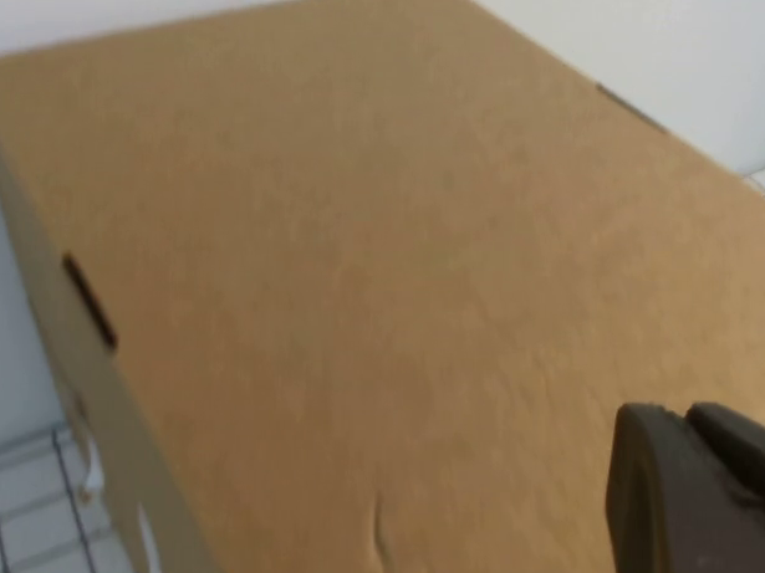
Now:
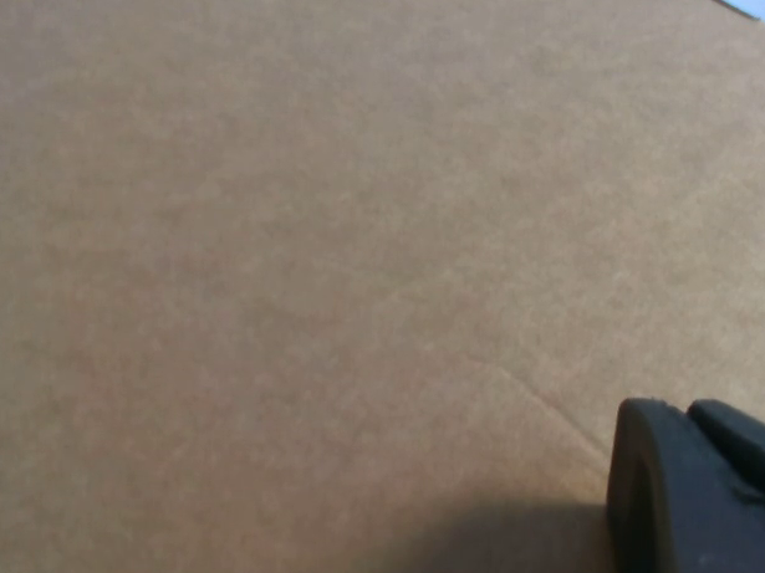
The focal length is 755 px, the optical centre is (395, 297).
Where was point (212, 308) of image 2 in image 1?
[324, 279]
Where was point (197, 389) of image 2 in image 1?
[314, 320]
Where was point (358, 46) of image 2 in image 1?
[425, 129]
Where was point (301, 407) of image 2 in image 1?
[372, 335]
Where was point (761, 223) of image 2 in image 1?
[679, 256]
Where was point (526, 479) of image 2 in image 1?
[500, 383]
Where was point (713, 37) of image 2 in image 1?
[672, 135]
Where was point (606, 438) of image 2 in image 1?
[552, 367]
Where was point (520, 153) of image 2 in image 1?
[525, 203]
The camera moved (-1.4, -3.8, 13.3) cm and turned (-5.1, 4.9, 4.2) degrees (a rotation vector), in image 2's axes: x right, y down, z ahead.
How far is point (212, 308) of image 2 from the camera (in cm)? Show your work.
In image 1: (324, 279)
Lens distortion: small
Without the rotation = (324, 279) rotated by (5.1, -4.9, -4.2) degrees = (254, 219)
Parallax in y = 219 - 308 = -89 px
Pixels from centre = 219 - 297 = -78 px
Depth = (focal length * move down - pixels from centre * move ahead) / parallax = (755 * (-3.8) - (-78) * 13.3) / (-89) = (-2869 - (-1037.4)) / (-89) = -1831.6 / (-89) = 20.6 cm
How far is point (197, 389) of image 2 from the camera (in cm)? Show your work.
In image 1: (314, 320)
Lens distortion: small
Without the rotation = (314, 320) rotated by (5.1, -4.9, -4.2) degrees = (247, 261)
Parallax in y = 261 - 389 = -128 px
Pixels from centre = 261 - 297 = -36 px
Depth = (focal length * move down - pixels from centre * move ahead) / parallax = (755 * (-3.8) - (-36) * 13.3) / (-128) = (-2869 - (-478.8)) / (-128) = -2390.2 / (-128) = 18.7 cm
